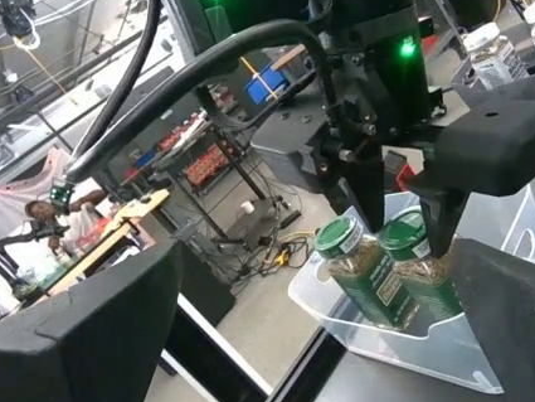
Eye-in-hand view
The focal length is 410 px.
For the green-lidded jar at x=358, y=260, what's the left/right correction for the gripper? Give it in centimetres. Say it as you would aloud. right: five centimetres
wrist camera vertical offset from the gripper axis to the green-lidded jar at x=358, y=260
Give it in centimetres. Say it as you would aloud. down: twelve centimetres
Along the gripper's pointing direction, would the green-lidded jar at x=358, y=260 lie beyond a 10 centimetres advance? yep
